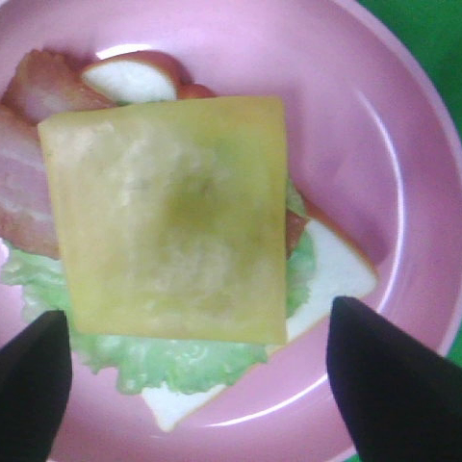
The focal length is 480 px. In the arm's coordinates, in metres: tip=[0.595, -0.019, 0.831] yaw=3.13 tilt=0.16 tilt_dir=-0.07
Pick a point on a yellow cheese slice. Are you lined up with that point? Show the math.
Yellow cheese slice: pixel (166, 218)
Spot straight below the gripper: (207, 263)
Offset right in the picture ≈ -0.014 m
Offset up in the picture ≈ 0.014 m
Picture right, in the arm's axes = (cos(yaw), sin(yaw)) = (cos(3.13), sin(3.13)) = (-1.000, 0.012)
Picture up, in the arm's axes = (-sin(yaw), cos(yaw)) = (-0.012, -1.000)
Move = offset right · picture right + offset up · picture up = -0.014 · (-1.000, 0.012) + 0.014 · (-0.012, -1.000) = (0.014, -0.014) m
Goal = tip + move = (0.595, -0.019) + (0.014, -0.014) = (0.609, -0.033) m
Length of the move = √(0.014² + (-0.014)²) = 0.01980 m
Lined up (within 0.02 m)? 0.01980 < 0.02, so yes
